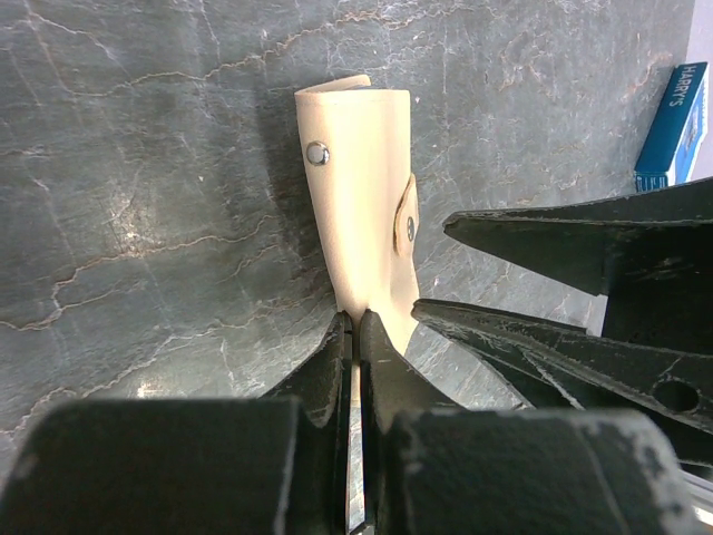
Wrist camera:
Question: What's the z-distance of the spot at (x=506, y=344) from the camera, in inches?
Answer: 5.6 inches

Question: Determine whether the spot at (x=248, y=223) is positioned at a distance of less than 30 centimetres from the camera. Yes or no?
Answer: Yes

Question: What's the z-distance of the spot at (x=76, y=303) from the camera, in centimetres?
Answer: 12.1 centimetres

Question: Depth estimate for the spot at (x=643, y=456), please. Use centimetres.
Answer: 3.1 centimetres

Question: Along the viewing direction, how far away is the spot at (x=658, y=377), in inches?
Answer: 4.4 inches

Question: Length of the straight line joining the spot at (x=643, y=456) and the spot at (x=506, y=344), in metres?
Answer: 0.115 metres

